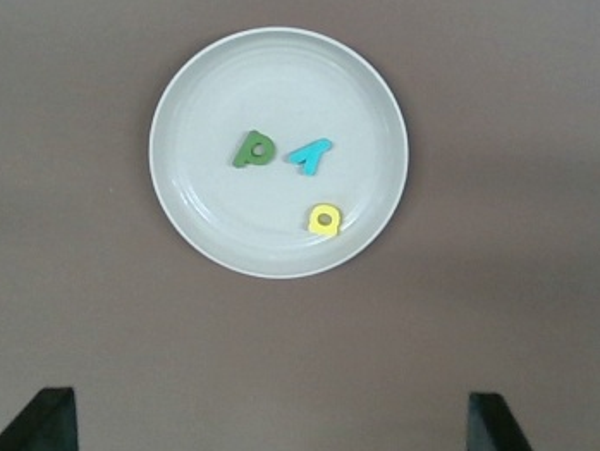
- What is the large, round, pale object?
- A plate
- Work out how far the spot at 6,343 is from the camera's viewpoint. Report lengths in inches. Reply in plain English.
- About 23.6 in from the camera.
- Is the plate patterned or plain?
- Plain
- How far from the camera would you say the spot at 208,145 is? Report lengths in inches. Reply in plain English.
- Looks like 20.7 in.
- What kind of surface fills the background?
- A plain brownish-grey surface
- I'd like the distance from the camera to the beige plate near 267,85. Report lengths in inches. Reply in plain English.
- The camera is 20.0 in from the beige plate near 267,85.
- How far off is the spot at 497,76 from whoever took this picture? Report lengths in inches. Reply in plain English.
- The depth is 19.9 in.
